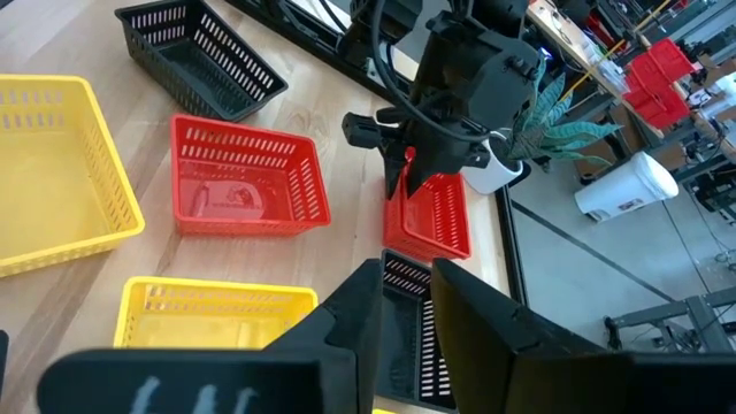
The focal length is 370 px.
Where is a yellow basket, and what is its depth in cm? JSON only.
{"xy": [70, 212], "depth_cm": 30.8}
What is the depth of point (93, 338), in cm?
27.7
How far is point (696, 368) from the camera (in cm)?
3.4
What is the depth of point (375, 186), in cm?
53.8
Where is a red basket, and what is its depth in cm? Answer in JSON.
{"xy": [248, 188], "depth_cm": 41.6}
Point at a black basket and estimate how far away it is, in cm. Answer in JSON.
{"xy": [185, 46], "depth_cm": 46.2}
